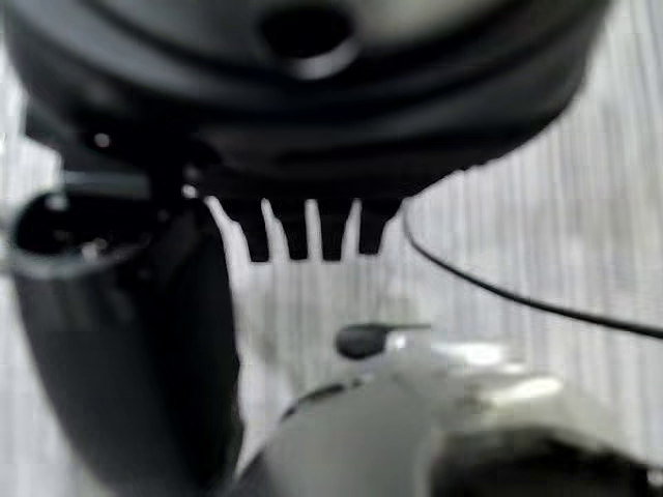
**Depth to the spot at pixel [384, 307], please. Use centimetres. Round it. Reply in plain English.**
The z-distance from the camera to the spot at pixel [384, 307] is 60 cm.

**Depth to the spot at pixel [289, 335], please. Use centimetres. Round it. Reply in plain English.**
The z-distance from the camera to the spot at pixel [289, 335] is 61 cm.

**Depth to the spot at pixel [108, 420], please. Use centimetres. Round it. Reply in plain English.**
The z-distance from the camera to the spot at pixel [108, 420] is 9 cm.

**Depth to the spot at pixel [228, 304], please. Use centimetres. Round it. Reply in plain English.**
The z-distance from the camera to the spot at pixel [228, 304] is 10 cm.

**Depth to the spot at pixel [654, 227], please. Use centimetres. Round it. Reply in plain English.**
The z-distance from the camera to the spot at pixel [654, 227] is 59 cm.

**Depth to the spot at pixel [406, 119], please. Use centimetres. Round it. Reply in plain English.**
The z-distance from the camera to the spot at pixel [406, 119] is 5 cm.

